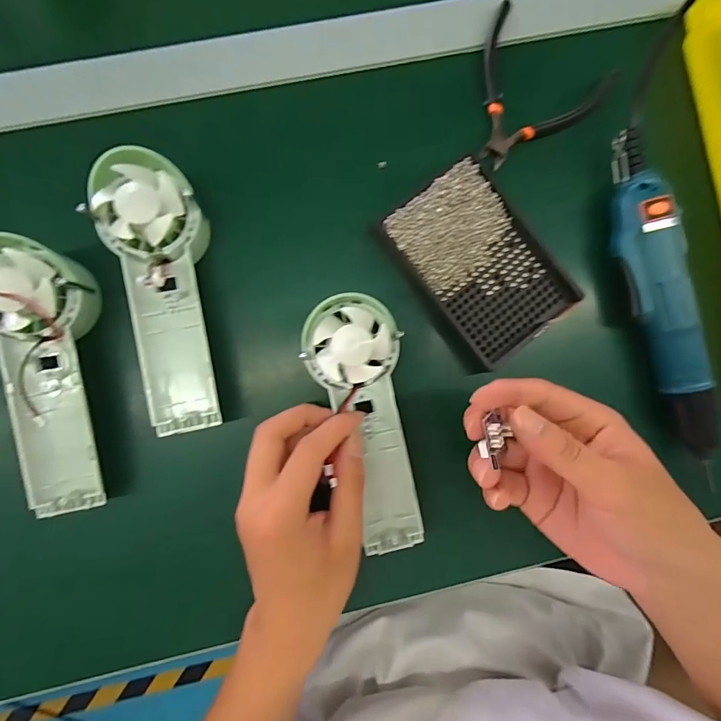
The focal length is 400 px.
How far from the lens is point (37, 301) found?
23.9 centimetres

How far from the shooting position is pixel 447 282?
287mm

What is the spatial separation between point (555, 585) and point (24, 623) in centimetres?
71.8

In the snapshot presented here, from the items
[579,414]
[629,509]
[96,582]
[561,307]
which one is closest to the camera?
[629,509]

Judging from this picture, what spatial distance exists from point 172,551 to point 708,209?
3.052 feet

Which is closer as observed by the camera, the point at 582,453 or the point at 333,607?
the point at 582,453

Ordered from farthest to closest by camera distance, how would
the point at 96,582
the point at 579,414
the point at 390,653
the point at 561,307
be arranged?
the point at 96,582 → the point at 390,653 → the point at 561,307 → the point at 579,414

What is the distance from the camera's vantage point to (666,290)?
0.281 metres

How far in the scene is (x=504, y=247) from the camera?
0.960ft

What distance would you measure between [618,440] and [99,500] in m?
0.322

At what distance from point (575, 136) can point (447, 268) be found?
0.154 meters

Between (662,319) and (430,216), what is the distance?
0.602 ft

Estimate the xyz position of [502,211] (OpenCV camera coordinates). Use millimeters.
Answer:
(103, -108, 287)

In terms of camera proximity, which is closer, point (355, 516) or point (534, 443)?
point (534, 443)

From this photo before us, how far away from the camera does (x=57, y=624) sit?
61.0cm

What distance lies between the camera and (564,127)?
1.017 feet

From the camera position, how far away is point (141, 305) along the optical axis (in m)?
0.257

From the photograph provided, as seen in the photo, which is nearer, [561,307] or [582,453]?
[582,453]

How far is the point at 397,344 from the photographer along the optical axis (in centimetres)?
26.8

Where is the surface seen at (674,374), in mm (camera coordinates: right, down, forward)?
(229, 10, 287)

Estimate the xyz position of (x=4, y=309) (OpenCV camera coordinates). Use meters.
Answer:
(-0.213, -0.031, 0.237)

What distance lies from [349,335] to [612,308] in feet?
0.707

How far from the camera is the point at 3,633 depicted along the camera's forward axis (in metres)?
0.546
